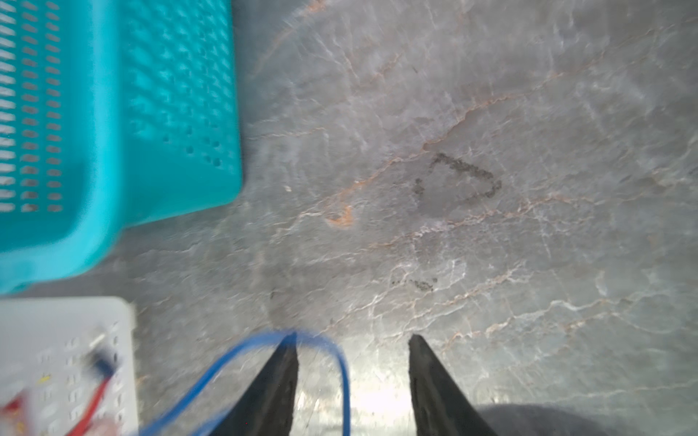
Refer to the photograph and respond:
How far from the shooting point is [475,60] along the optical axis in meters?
0.150

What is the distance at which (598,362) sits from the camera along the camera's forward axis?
127 millimetres

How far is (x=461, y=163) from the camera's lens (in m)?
0.150

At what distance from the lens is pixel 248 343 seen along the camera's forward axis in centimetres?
18.6

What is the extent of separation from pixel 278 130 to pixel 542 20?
17.8 cm

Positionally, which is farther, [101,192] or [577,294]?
[577,294]

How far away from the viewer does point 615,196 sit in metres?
0.128

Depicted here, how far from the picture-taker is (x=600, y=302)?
128 mm

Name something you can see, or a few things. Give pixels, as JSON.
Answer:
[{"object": "blue wire", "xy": [346, 396]}]

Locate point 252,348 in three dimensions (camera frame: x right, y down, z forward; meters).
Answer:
(-0.076, 0.099, 0.185)

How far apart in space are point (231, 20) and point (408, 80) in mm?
151

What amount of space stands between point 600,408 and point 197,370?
0.265 meters

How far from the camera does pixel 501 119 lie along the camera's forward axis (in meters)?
0.144

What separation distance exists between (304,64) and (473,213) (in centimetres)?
15.4

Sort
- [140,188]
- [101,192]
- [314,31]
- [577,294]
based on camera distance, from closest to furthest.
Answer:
[101,192]
[140,188]
[577,294]
[314,31]

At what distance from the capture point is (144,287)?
0.717 ft

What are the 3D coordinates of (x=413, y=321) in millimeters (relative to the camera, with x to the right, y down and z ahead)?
(38, 65, 153)

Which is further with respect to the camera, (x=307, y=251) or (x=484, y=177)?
(x=307, y=251)
